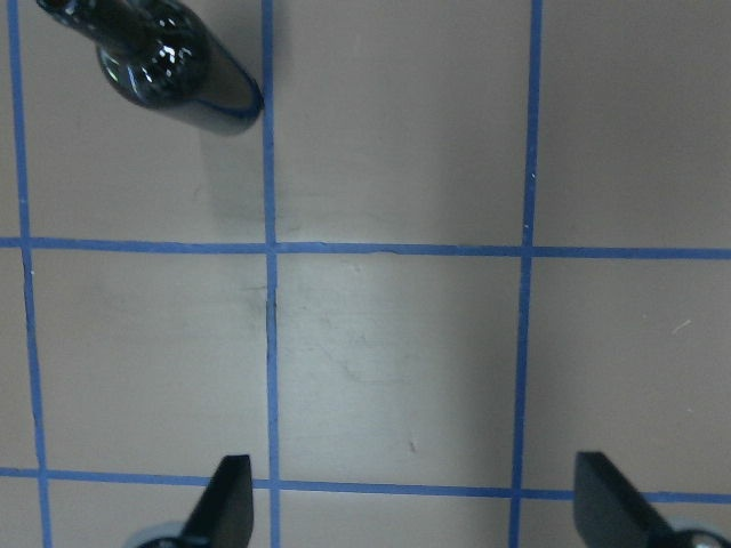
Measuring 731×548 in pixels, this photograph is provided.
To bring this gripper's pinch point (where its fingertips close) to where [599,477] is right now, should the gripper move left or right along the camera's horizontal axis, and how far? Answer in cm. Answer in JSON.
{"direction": "right", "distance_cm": 4.5}

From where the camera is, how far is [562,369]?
502 mm

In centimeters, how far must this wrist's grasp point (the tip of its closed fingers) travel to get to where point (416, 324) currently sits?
34.5

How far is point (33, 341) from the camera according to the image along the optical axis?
0.52m

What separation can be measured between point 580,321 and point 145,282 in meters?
0.42

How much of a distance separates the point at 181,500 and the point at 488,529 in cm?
31.1

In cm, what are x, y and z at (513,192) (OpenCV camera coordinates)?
(13.1, -7.4, 48.4)

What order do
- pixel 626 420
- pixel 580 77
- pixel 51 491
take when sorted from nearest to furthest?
pixel 580 77 < pixel 626 420 < pixel 51 491

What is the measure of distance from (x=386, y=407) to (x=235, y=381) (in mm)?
150

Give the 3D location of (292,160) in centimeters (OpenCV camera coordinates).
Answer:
(-7.2, -10.5, 49.0)

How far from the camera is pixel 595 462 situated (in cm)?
13.6

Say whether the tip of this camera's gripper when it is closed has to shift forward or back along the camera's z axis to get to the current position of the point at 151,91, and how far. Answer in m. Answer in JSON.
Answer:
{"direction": "forward", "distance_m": 0.165}

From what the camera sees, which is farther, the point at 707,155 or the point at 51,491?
the point at 51,491

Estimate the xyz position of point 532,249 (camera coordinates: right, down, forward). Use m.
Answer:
(0.150, -0.022, 0.490)

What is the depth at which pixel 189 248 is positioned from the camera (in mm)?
504

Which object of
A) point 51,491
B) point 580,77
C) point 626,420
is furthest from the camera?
point 51,491

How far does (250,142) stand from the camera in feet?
1.61

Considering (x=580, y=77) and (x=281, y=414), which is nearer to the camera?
(x=580, y=77)

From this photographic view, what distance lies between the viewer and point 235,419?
0.52m

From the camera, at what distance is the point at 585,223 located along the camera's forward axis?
0.48m

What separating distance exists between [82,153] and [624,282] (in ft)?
1.71

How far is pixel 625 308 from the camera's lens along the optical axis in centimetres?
49.2

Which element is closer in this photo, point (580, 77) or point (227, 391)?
point (580, 77)

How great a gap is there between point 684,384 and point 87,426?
23.04 inches

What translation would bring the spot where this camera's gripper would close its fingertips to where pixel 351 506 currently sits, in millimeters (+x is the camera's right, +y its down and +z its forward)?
(-31, 175, 368)

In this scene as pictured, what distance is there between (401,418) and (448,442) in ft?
0.17

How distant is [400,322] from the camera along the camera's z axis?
1.653 ft
